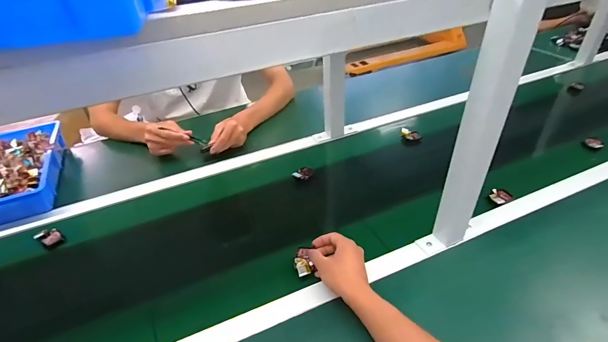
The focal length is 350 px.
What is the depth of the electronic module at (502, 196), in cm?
72.4
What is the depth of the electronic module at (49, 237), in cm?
70.4
